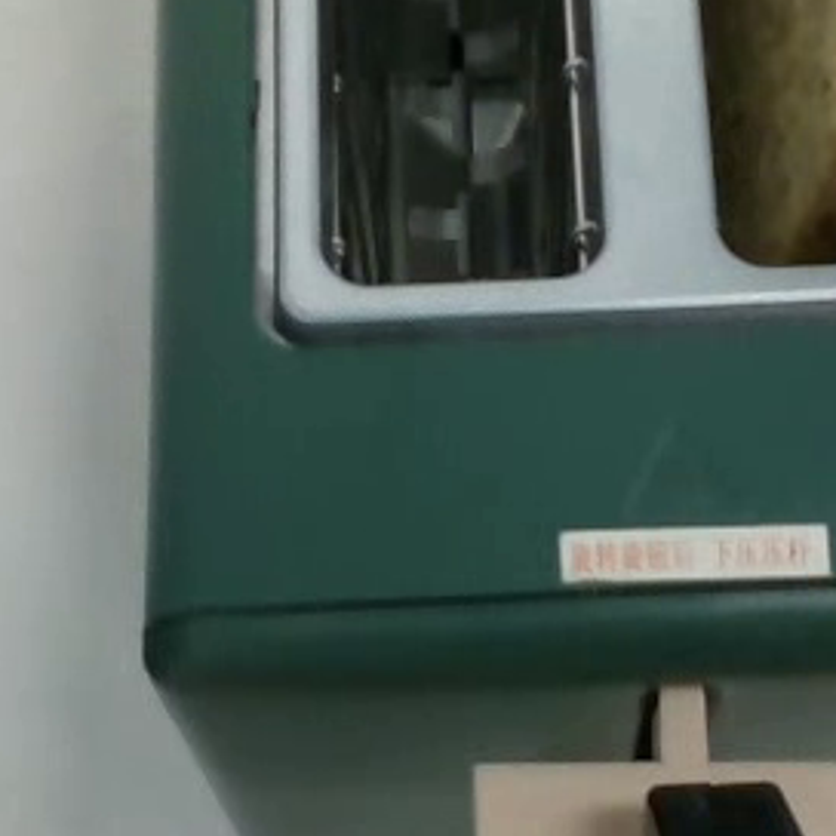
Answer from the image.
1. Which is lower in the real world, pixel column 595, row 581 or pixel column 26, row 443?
pixel column 26, row 443
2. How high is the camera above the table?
35.5cm
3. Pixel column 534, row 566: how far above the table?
16.0cm
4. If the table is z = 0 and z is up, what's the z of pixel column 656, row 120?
16.1cm
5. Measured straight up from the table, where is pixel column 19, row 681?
0.0cm
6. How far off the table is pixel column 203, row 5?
16.0cm
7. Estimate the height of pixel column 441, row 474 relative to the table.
16.1cm
